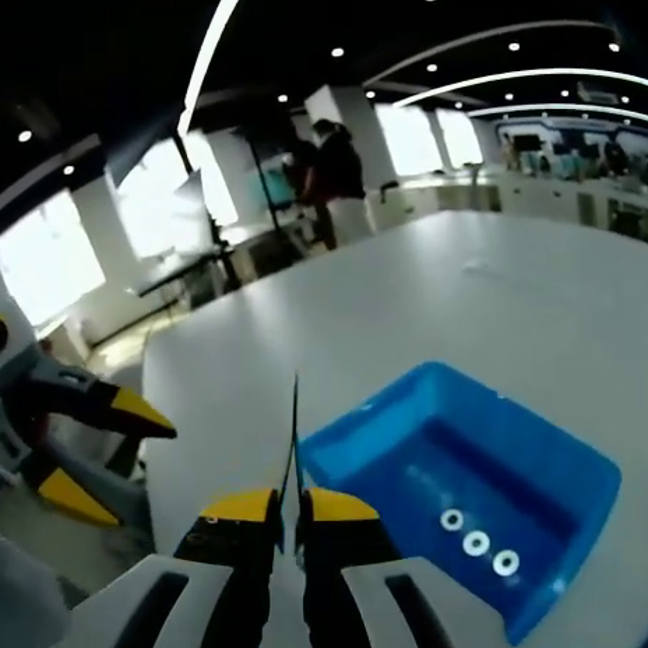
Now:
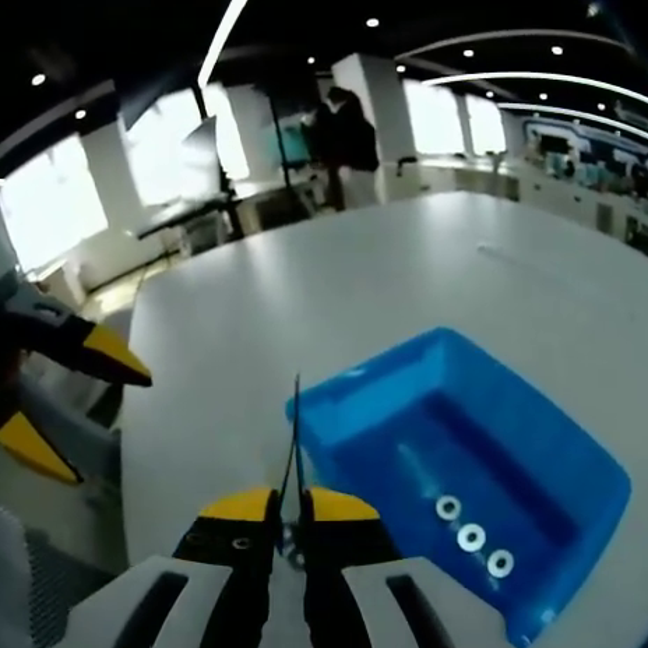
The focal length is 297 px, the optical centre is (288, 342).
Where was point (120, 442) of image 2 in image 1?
[147, 491]
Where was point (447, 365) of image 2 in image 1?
[439, 394]
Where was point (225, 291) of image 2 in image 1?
[229, 342]
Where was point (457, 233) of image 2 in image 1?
[443, 257]
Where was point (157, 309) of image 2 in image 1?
[165, 363]
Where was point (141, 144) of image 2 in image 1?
[130, 197]
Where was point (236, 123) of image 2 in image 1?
[220, 169]
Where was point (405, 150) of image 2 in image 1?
[386, 175]
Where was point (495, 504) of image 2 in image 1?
[496, 511]
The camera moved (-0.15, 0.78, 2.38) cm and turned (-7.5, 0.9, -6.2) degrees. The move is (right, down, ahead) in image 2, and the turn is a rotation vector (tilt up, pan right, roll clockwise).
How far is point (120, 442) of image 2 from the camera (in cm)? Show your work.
In image 1: (147, 491)
Lens distortion: too large to triangulate
Estimated depth ≈ 22.9 cm
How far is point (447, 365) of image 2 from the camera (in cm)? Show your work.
In image 1: (439, 394)
Lens distortion: too large to triangulate
Estimated depth ≈ 18.4 cm
